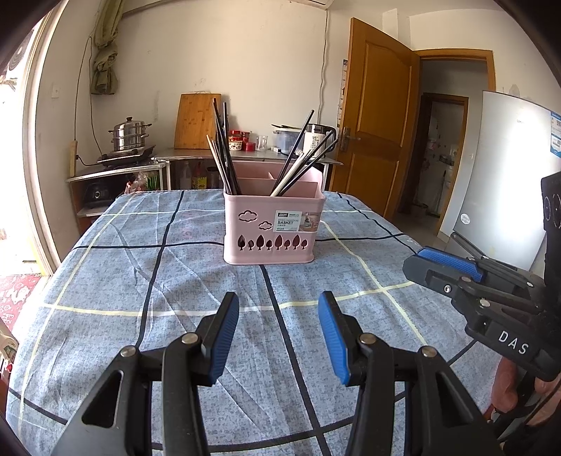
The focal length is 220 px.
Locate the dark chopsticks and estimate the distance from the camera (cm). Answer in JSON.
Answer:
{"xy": [221, 147], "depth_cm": 25.9}

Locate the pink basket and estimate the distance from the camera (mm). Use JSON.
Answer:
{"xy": [270, 224], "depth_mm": 309}

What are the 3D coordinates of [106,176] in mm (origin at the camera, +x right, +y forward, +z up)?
(-1121, 1040, 428)

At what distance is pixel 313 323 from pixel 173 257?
232 mm

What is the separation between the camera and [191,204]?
504 mm

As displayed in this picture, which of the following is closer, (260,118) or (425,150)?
(260,118)

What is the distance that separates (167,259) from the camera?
0.309 metres

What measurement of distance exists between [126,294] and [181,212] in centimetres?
27.0

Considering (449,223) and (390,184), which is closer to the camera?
(390,184)

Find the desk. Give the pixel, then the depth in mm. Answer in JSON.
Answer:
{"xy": [116, 280], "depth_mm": 246}

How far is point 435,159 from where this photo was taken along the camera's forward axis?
2.785 m

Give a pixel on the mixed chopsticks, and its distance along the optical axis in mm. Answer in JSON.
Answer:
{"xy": [298, 161], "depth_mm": 263}

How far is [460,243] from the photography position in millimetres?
766

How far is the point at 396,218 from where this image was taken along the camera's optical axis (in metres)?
2.681

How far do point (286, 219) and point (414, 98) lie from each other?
1.973 meters

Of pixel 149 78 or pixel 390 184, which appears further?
pixel 390 184

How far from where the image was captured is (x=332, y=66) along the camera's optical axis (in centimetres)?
135.8

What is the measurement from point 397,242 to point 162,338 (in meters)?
0.483

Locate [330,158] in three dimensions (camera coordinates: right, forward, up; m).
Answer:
(0.372, 1.412, 0.581)

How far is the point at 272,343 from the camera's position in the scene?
0.212 m

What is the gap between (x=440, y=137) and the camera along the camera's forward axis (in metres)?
2.612
